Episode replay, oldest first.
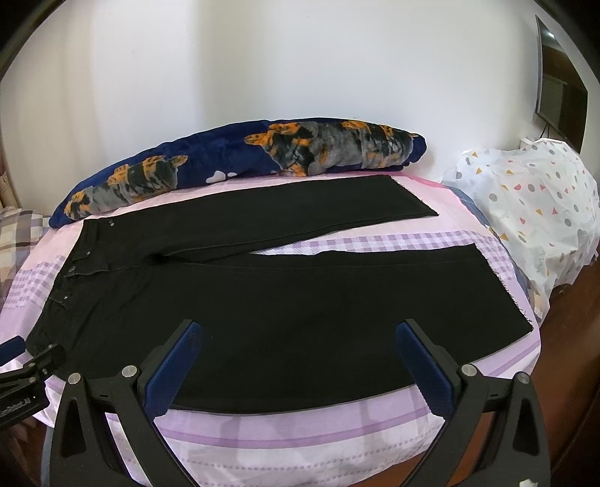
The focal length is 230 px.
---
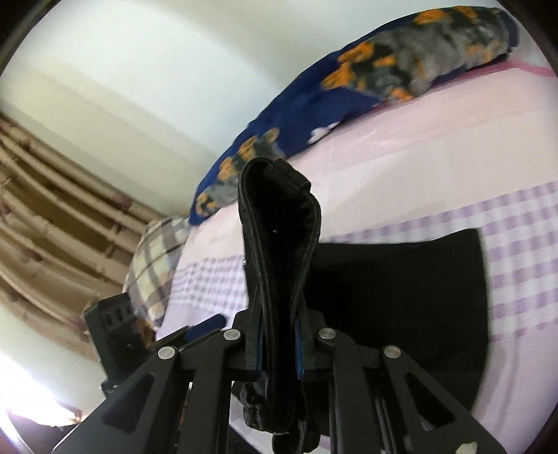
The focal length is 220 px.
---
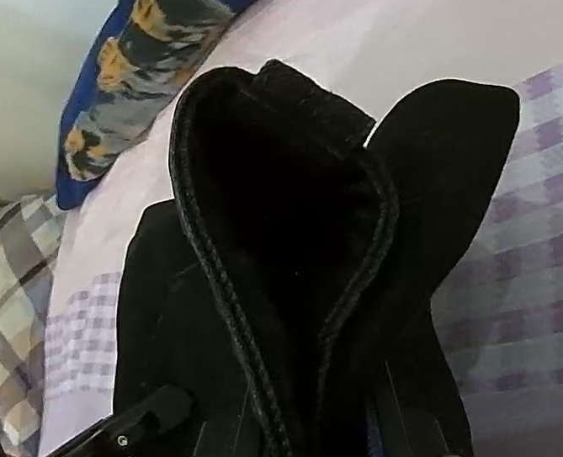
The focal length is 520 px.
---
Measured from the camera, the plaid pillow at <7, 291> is 86 cm away.
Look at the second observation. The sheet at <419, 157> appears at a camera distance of 23 cm.
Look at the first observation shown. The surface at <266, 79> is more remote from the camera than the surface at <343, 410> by 25 cm.
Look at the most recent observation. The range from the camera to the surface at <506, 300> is 20 cm.
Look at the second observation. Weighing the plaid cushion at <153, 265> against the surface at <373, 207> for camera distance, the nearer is the surface at <373, 207>.
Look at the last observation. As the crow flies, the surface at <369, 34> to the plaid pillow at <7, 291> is 81 cm.
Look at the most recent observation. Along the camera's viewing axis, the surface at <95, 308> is 59 cm out.
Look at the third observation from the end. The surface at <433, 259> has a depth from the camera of 34 cm.
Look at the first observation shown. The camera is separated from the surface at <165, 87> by 41 cm.
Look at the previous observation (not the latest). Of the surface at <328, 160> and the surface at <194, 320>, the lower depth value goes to the surface at <328, 160>.
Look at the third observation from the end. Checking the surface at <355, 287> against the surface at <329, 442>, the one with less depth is the surface at <329, 442>.
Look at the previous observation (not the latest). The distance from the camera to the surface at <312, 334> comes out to 8 cm.
